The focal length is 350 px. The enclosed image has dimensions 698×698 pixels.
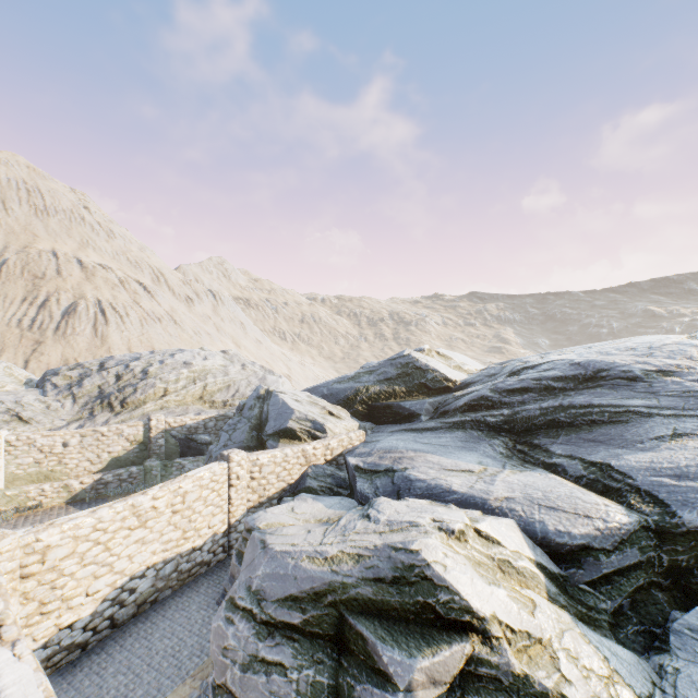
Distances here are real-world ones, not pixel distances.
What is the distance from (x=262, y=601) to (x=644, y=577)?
7.56 m

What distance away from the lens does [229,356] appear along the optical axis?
3145 centimetres

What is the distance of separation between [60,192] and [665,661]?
350 ft

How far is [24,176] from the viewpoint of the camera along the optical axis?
7275 cm

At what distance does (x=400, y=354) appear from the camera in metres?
19.9

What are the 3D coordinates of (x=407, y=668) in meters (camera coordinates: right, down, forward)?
(0.75, 4.12, 4.50)

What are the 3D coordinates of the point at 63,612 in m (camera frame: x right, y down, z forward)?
(-6.01, 5.55, 7.36)

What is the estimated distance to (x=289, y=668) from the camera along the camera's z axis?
5273 mm

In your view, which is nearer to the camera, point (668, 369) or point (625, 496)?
point (625, 496)

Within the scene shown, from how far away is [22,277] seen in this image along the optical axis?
168ft

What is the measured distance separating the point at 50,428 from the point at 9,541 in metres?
16.6

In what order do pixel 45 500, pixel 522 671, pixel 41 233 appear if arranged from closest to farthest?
pixel 522 671, pixel 45 500, pixel 41 233

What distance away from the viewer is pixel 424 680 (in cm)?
456

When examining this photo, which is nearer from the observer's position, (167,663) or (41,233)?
(167,663)

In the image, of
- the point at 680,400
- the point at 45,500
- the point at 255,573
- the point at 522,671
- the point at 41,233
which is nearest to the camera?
the point at 522,671

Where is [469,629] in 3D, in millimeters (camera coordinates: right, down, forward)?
(1803, 4203, 5223)

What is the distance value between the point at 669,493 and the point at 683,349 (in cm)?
774

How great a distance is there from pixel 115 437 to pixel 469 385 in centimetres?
1799

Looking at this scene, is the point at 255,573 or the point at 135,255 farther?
the point at 135,255

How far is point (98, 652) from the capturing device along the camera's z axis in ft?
25.2

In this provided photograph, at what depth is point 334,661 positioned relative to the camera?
5.33 m

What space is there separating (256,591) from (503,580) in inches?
169

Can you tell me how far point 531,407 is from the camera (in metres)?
12.6
